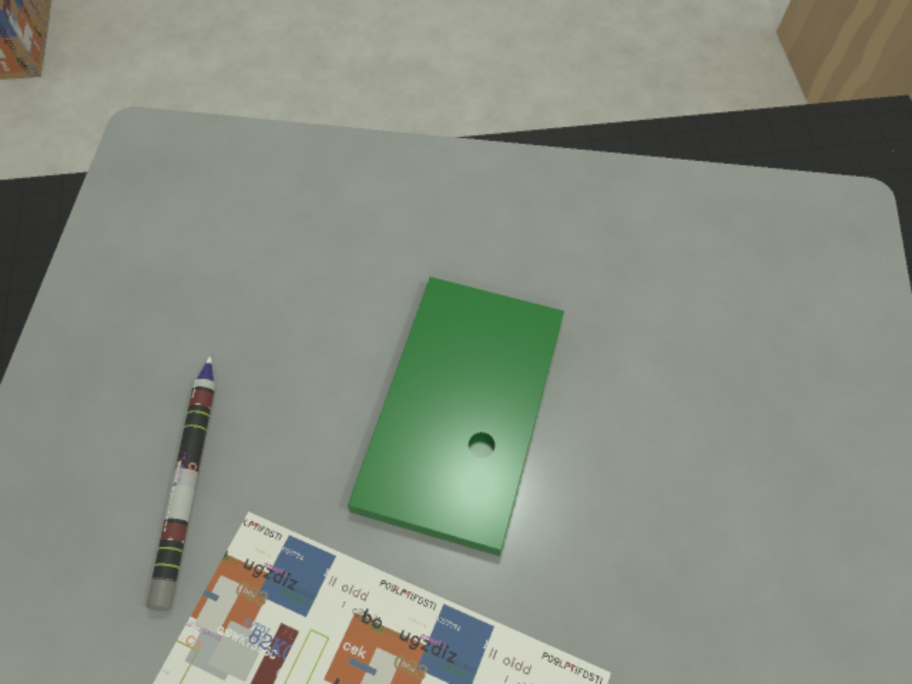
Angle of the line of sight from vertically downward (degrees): 27
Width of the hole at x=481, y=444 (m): 0.015
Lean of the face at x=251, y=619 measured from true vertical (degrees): 90
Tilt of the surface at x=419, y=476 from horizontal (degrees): 0
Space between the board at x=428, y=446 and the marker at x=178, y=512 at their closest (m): 0.086
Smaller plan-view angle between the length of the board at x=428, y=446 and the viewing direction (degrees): 14
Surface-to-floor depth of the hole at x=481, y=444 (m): 0.010
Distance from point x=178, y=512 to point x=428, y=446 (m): 0.138
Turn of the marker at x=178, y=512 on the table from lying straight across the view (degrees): 87
